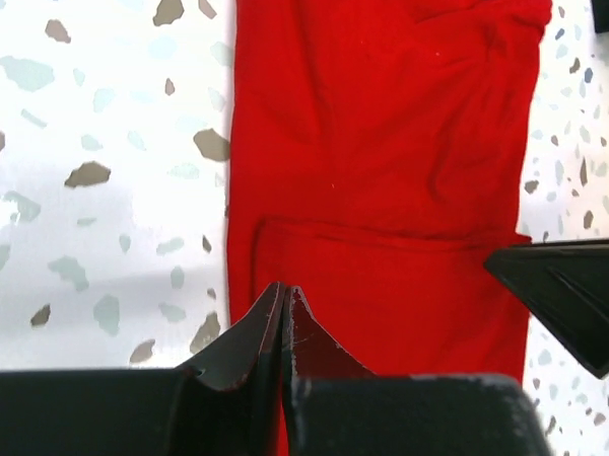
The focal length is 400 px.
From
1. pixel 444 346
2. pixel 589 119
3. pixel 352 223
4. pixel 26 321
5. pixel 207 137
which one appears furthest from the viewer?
pixel 589 119

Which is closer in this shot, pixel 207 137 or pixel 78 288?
pixel 78 288

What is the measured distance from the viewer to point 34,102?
0.17 meters

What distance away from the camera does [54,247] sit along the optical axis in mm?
179

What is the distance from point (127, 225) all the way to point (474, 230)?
0.23m

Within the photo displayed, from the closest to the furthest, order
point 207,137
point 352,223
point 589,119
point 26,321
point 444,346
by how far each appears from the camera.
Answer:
point 26,321 < point 207,137 < point 352,223 < point 444,346 < point 589,119

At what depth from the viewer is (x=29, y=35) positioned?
0.568 feet

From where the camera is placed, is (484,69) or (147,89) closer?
(147,89)

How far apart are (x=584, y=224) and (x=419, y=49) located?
0.24 m

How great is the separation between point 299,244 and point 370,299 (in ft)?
0.19

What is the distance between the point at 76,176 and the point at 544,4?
0.34 m

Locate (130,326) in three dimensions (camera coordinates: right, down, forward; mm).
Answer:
(-86, 49, 195)

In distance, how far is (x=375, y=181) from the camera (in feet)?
0.80

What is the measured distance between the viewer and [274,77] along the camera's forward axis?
0.689 ft

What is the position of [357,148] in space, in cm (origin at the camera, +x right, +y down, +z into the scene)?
(3.2, -4.7, 23.5)

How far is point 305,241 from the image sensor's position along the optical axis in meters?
0.22

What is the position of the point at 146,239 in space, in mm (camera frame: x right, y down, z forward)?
(-78, 6, 197)

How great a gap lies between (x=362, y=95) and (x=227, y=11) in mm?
88

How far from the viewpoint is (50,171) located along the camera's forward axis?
17.8 cm

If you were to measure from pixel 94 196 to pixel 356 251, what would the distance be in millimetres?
141

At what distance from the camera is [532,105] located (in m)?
0.33

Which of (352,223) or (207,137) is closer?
(207,137)

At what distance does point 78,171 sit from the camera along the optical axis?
18.3 cm
